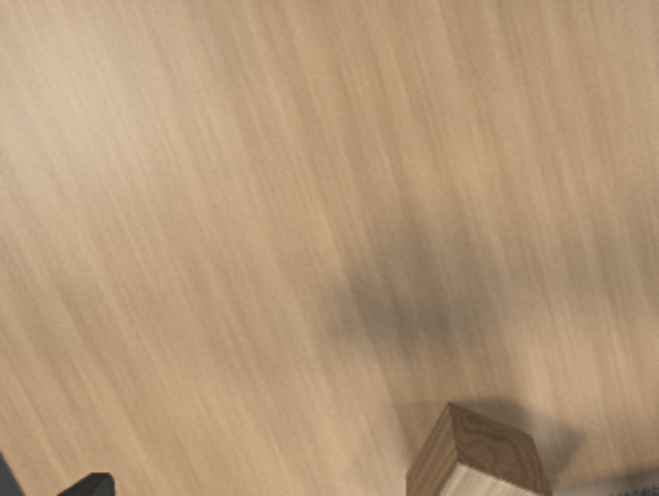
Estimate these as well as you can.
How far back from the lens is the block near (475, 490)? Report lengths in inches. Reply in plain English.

In camera coordinates, the block near (475, 490) has a depth of 7.0 inches.

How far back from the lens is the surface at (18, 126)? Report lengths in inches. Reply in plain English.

In camera coordinates, the surface at (18, 126) has a depth of 7.2 inches.

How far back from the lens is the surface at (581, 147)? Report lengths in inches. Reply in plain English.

In camera coordinates, the surface at (581, 147) has a depth of 6.8 inches.

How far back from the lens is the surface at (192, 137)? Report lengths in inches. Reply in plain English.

In camera coordinates, the surface at (192, 137) has a depth of 7.1 inches.

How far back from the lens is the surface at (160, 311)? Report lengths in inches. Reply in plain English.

In camera coordinates, the surface at (160, 311) has a depth of 7.8 inches.

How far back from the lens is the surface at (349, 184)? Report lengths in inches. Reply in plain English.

In camera coordinates, the surface at (349, 184) has a depth of 7.2 inches.

